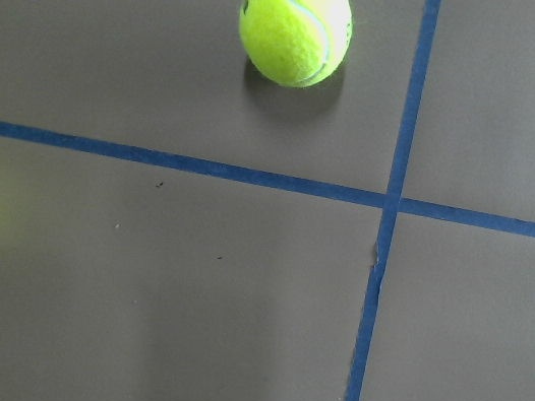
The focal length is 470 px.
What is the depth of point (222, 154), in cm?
32.6
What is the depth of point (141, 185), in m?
0.328
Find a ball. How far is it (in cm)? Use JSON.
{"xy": [295, 39], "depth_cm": 26.0}
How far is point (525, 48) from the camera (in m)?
0.318
